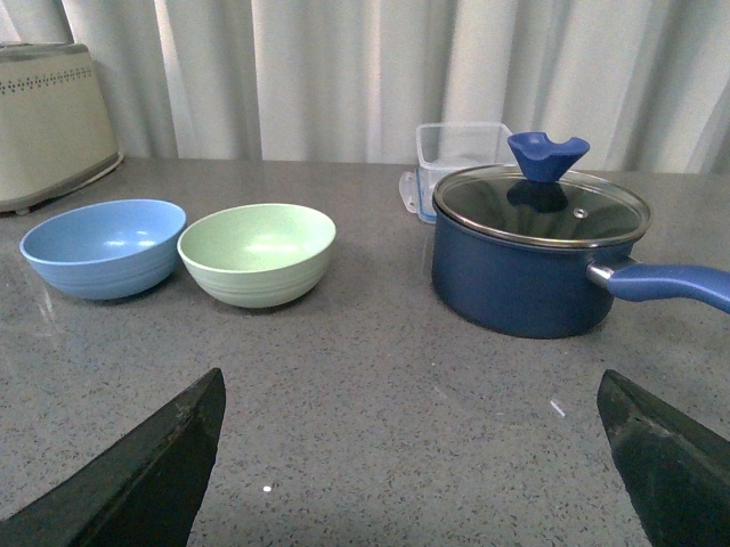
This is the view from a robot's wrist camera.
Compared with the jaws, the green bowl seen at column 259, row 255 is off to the left.
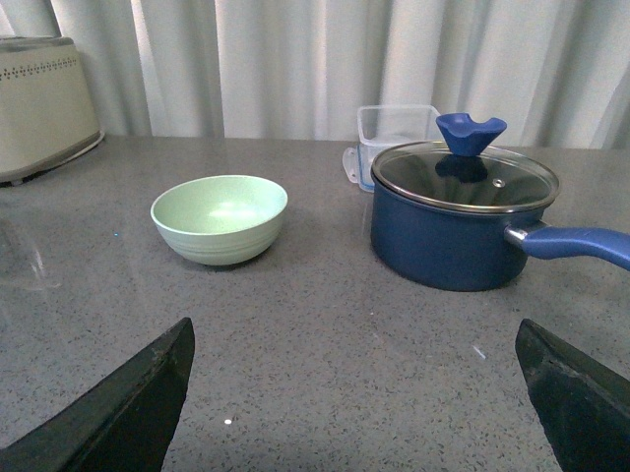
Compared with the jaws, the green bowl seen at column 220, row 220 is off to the left.
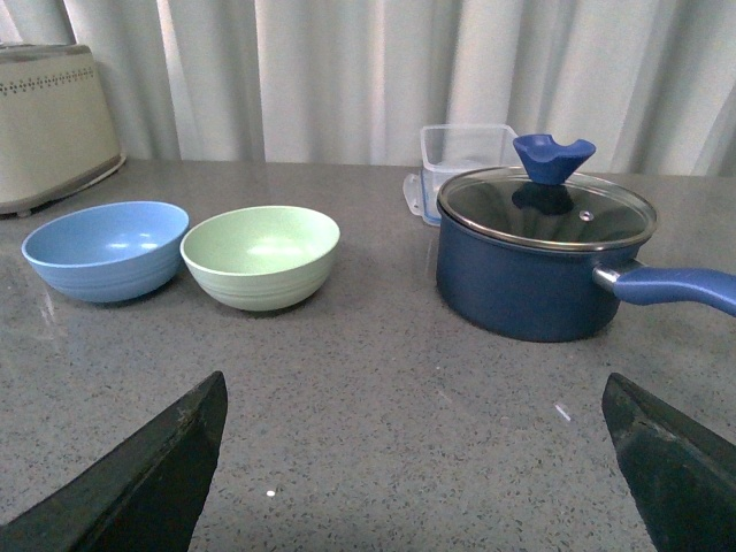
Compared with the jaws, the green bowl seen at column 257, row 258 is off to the left.
